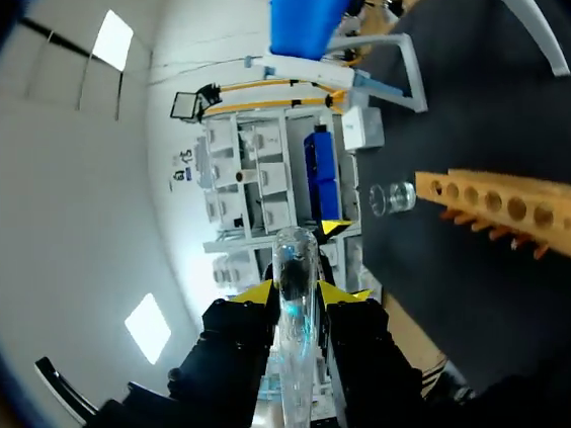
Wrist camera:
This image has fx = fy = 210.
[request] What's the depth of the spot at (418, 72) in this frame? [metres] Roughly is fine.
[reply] 0.27 m
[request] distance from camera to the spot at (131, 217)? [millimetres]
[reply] 1863 mm
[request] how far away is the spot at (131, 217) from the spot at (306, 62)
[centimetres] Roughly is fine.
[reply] 237 cm
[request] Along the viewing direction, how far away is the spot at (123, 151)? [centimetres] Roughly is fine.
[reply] 172 cm
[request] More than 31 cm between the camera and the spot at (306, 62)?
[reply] No
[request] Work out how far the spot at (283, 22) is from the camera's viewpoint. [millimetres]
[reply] 153 mm
